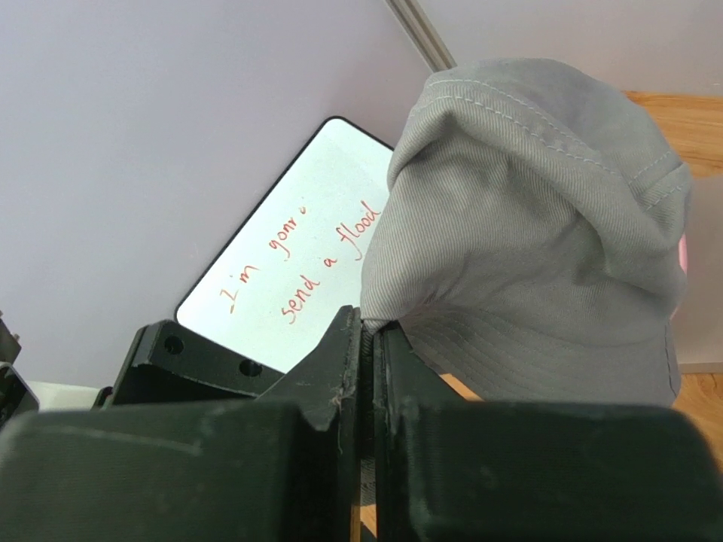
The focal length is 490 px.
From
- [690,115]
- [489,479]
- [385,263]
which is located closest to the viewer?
[489,479]

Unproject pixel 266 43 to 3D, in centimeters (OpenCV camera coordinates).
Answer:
(-13.6, -32.6, 69.4)

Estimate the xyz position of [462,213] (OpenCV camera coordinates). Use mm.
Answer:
(28, -16, 135)

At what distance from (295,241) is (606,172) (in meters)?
0.641

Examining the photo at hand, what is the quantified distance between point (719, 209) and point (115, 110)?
0.733 m

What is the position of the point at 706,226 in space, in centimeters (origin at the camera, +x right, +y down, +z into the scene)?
(39.0, -5.1, 53.5)

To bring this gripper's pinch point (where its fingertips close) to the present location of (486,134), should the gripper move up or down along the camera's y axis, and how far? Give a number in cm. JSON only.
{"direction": "up", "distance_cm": 5.4}

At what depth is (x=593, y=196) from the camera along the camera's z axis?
0.132 m

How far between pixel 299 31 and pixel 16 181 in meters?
0.425

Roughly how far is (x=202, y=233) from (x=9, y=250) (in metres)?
0.239

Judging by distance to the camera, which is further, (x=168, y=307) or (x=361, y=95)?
(x=361, y=95)

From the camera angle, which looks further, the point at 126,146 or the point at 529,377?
the point at 126,146

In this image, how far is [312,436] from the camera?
42 mm

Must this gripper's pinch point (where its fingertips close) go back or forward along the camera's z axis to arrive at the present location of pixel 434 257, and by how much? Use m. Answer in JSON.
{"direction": "back", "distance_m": 0.019}

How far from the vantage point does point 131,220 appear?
67.0 cm

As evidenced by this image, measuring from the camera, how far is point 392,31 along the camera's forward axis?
31.82 inches

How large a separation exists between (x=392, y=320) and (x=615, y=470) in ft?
0.325

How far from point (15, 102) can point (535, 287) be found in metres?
0.632

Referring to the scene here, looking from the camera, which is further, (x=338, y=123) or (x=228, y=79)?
(x=338, y=123)

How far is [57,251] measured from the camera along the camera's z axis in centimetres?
63.0

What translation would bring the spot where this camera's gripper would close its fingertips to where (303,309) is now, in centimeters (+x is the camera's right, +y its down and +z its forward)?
(-8.8, 4.1, 57.4)

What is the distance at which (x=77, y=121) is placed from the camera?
0.594 meters

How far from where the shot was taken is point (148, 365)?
7.50 inches

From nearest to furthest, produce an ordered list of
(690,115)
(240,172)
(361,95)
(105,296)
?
(690,115) < (105,296) < (240,172) < (361,95)

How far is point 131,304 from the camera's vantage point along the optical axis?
2.330 ft

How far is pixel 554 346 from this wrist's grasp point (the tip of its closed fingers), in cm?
6.3

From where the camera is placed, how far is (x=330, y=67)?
0.766 meters
